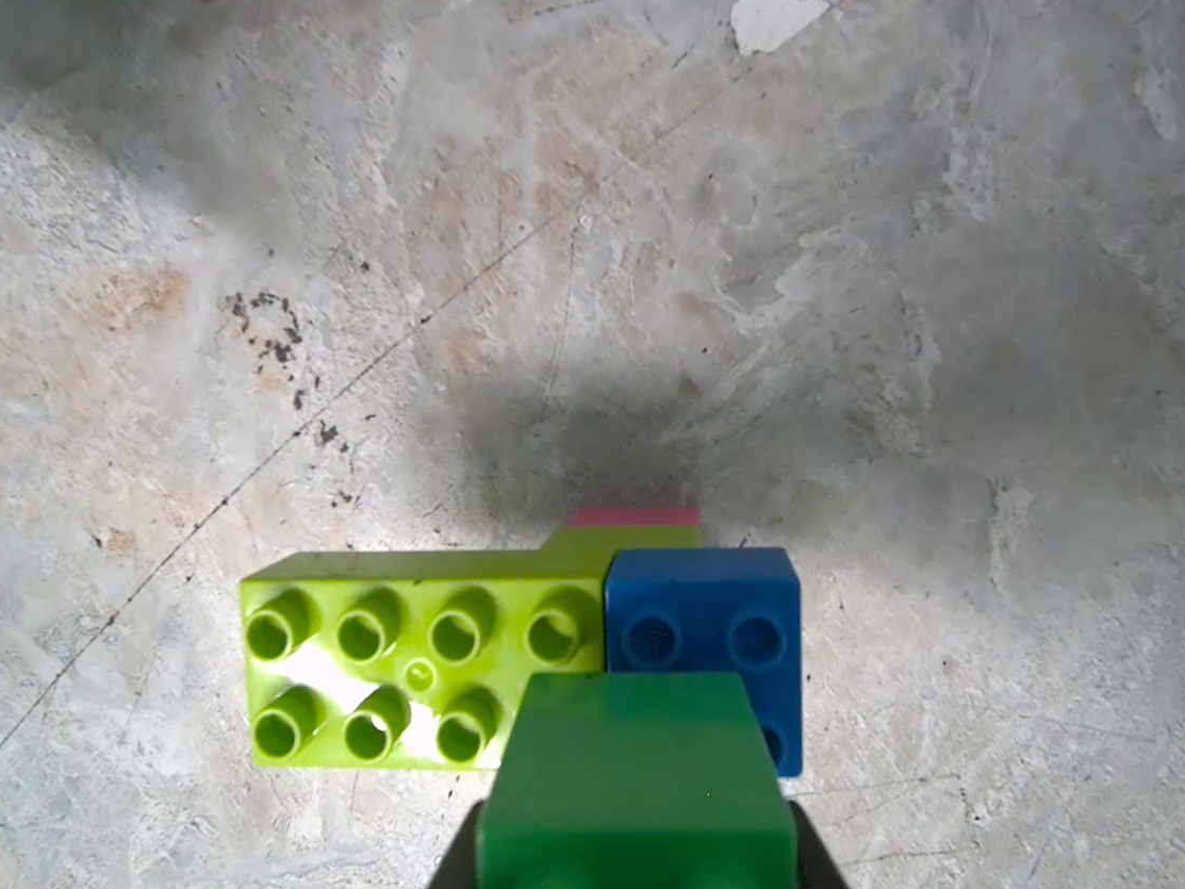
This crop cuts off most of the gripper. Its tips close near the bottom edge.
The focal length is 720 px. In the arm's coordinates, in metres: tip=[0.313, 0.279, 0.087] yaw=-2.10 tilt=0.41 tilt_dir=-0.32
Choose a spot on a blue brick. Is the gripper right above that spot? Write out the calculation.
Blue brick: pixel (703, 643)
Where the gripper would land: (624, 842)
Offset right in the image ~ 0.010 m
Offset up in the image ~ 0.017 m
Image right, in the arm's axes = (cos(yaw), sin(yaw)) = (cos(-2.10), sin(-2.10)) = (-0.505, -0.863)
Image up, in the arm's axes = (-sin(yaw), cos(yaw)) = (0.863, -0.505)
Move = offset right * image right + offset up * image up = 0.010 * (-0.505, -0.863) + 0.017 * (0.863, -0.505) = (0.010, -0.017) m
New position = tip + move = (0.313, 0.279) + (0.010, -0.017) = (0.323, 0.262) m
Length of the move = sqrt(0.010**2 + (-0.017)**2) = 0.01972 m
Lined up (within 0.02 m)? 0.01972 < 0.02, so yes
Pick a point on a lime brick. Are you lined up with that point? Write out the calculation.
Lime brick: pixel (422, 663)
Where the gripper would land: (624, 842)
Offset right in the image ~ -0.039 m
Offset up in the image ~ 0.011 m
Image right, in the arm's axes = (cos(yaw), sin(yaw)) = (cos(-2.10), sin(-2.10)) = (-0.505, -0.863)
Image up, in the arm's axes = (-sin(yaw), cos(yaw)) = (0.863, -0.505)
Move = offset right * image right + offset up * image up = -0.039 * (-0.505, -0.863) + 0.011 * (0.863, -0.505) = (0.029, 0.028) m
New position = tip + move = (0.313, 0.279) + (0.029, 0.028) = (0.342, 0.307) m
Length of the move = sqrt(0.029**2 + 0.028**2) = 0.040 m
Lined up (within 0.02 m)? 0.040 >= 0.02, so no
